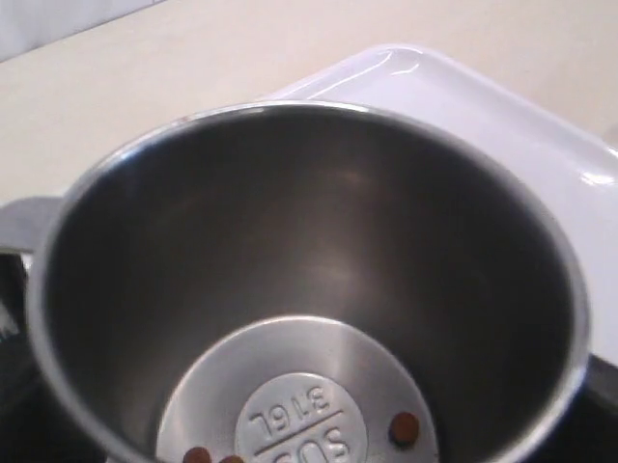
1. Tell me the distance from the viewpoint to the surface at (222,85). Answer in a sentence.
The surface at (222,85) lies at roughly 26.6 cm from the camera.
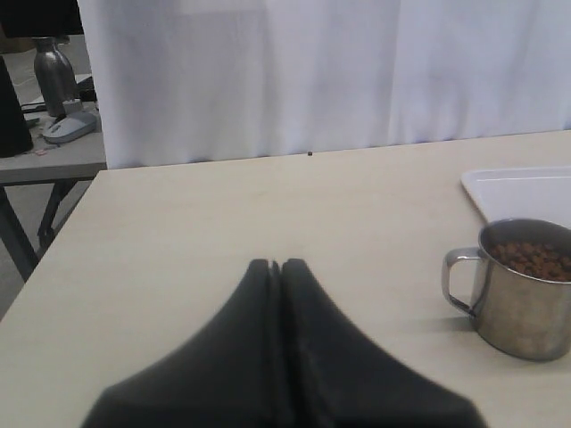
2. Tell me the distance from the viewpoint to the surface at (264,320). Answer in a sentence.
The surface at (264,320) lies at roughly 8.3 cm from the camera.
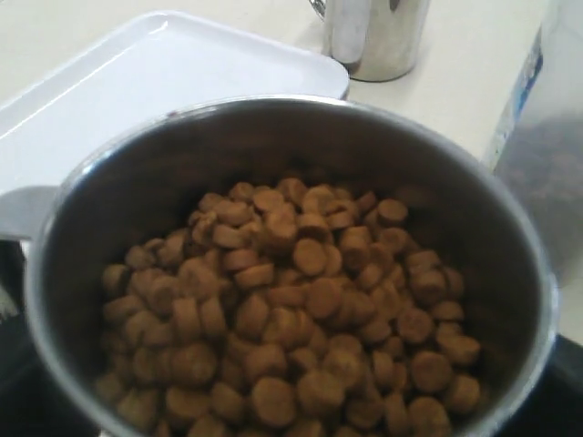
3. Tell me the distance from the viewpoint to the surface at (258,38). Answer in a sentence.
The surface at (258,38) lies at roughly 36.2 cm from the camera.
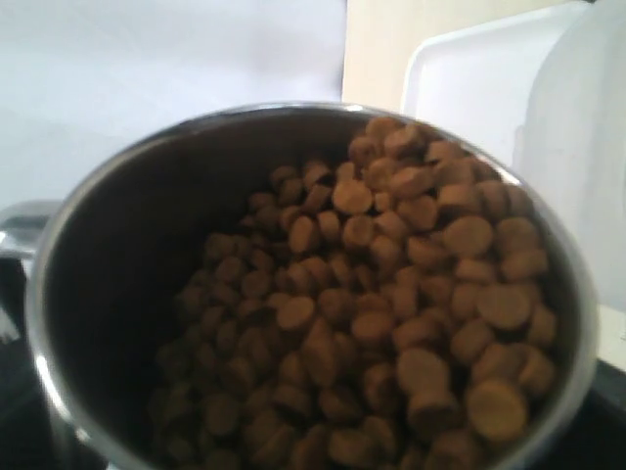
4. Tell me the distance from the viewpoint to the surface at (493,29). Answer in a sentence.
The surface at (493,29) lies at roughly 35.7 cm from the camera.
